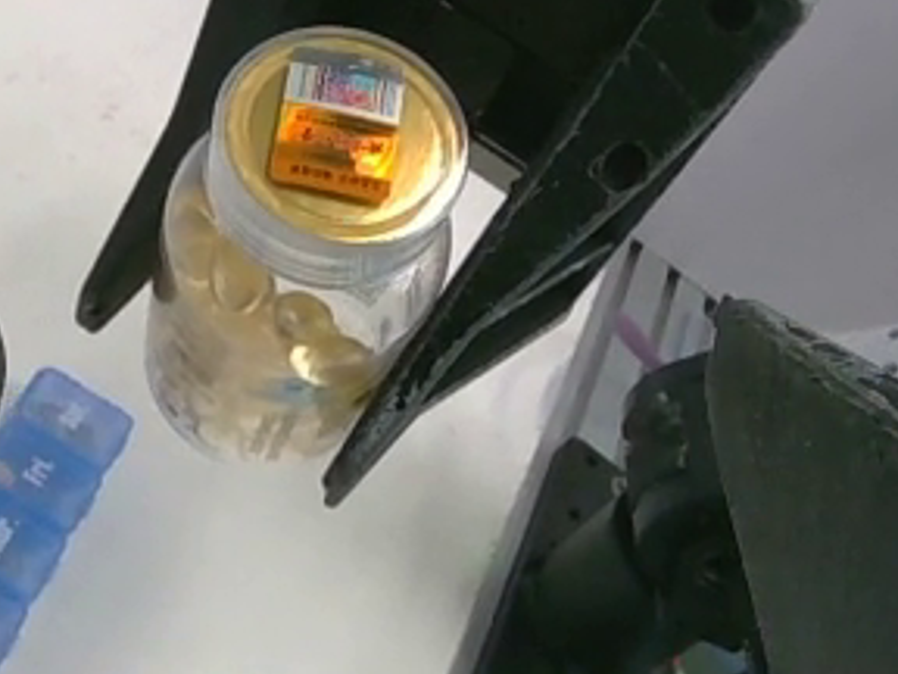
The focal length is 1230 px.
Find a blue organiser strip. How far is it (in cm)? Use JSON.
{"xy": [54, 444], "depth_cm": 41.4}
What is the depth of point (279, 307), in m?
0.191
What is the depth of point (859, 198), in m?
0.706
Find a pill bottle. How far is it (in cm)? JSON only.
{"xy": [313, 204], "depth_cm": 17.9}
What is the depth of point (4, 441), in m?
0.408
